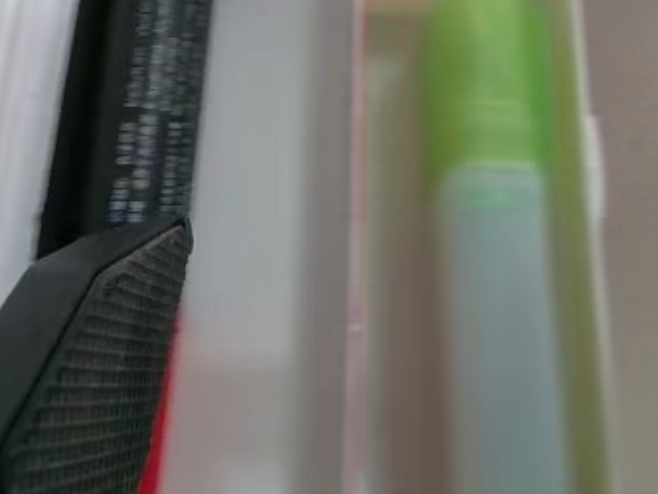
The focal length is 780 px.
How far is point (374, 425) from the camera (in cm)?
13.4
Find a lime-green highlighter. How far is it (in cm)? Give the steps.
Pixel: (485, 56)
Edge pixels: (445, 320), (554, 313)
Size in the image = sqrt((554 - 445)^2 + (320 - 313)^2) = 109 px
Actual size: about 1.9 cm
Distance = focal length * actual size / size in the image = 780 * 1.9 / 109 = 13.6 cm
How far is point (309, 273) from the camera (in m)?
0.141
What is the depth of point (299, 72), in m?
0.153
